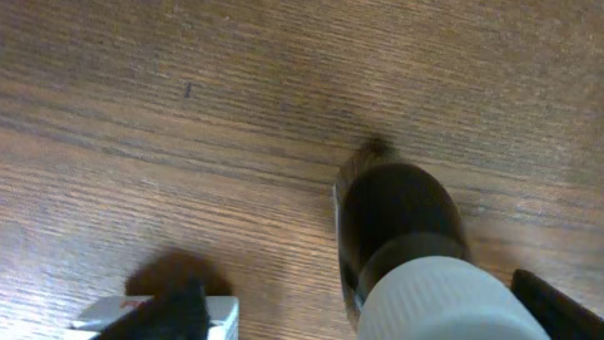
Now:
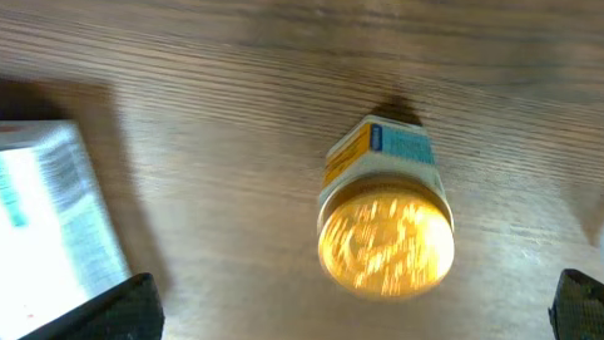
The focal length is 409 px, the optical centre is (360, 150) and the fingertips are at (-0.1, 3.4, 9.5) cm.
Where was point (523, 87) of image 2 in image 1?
out of view
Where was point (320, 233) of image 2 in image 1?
out of view
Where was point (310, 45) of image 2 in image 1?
[471, 235]
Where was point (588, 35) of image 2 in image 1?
out of view
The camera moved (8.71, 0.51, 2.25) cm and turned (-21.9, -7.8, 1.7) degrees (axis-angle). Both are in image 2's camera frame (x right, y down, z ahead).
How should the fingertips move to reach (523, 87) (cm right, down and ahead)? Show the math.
Same point in image 1: out of view, so can't triangulate
Depth ≈ 14.6 cm
Right of the camera = (x − centre x) × depth ÷ focal length = (523 − 360) × 14.6 ÷ 409 = 5.8 cm
Down from the camera = (y − centre y) × depth ÷ focal length = (87 − 150) × 14.6 ÷ 409 = -2.2 cm
Offset = (right, down, depth) − fingertips = (5.8, -2.2, 14.6) − (-0.1, 3.4, 9.5) = (5.9, -5.6, 5.1) cm
Would closing now pinch that exact spot? no
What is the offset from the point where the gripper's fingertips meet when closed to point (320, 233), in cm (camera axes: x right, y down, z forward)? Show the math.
Same point in image 1: out of view, so can't triangulate
Depth ≈ 11.8 cm
Right of the camera = (x − centre x) × depth ÷ focal length = (320 − 360) × 11.8 ÷ 409 = -1.2 cm
Down from the camera = (y − centre y) × depth ÷ focal length = (233 − 150) × 11.8 ÷ 409 = 2.4 cm
Offset = (right, down, depth) − fingertips = (-1.2, 2.4, 11.8) − (-0.1, 3.4, 9.5) = (-1.1, -1.0, 2.3) cm
Would closing now pinch that exact spot? no
